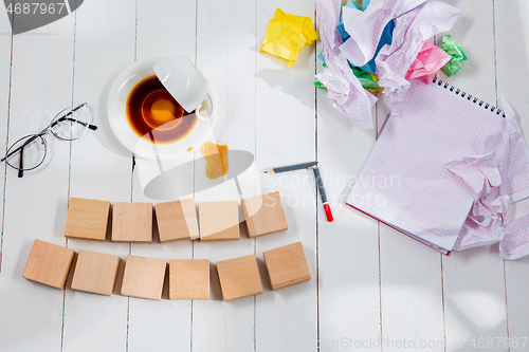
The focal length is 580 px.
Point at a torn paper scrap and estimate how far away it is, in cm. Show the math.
Position in the image: (482, 201)
Endpoints: (479, 155), (481, 244)
Span in the image = √((481 − 479)² + (244 − 155)²) = 89 px
Actual span ≈ 12.5 cm
Distance = focal length × actual span ÷ span in the image = 580 × 12.5 ÷ 89 = 81.5 cm
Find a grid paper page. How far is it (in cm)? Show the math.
Position in the image: (423, 161)
Endpoints: (385, 222), (476, 104)
Span in the image = √((476 − 385)² + (222 − 104)²) = 149 px
Actual span ≈ 21.2 cm
Distance = focal length × actual span ÷ span in the image = 580 × 21.2 ÷ 149 = 82.5 cm
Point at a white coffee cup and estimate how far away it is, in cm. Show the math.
Position in the image: (185, 85)
Endpoints: (164, 59), (211, 115)
Span in the image = √((211 − 164)² + (115 − 59)²) = 73 px
Actual span ≈ 9.4 cm
Distance = focal length × actual span ÷ span in the image = 580 × 9.4 ÷ 73 = 74.7 cm
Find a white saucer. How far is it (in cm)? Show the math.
Position in the image: (128, 131)
Endpoints: (112, 85), (187, 152)
Span in the image = √((187 − 112)² + (152 − 85)²) = 101 px
Actual span ≈ 13.7 cm
Distance = focal length × actual span ÷ span in the image = 580 × 13.7 ÷ 101 = 78.7 cm
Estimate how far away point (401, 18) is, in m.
0.803
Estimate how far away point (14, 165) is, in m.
0.813
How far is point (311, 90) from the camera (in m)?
0.833
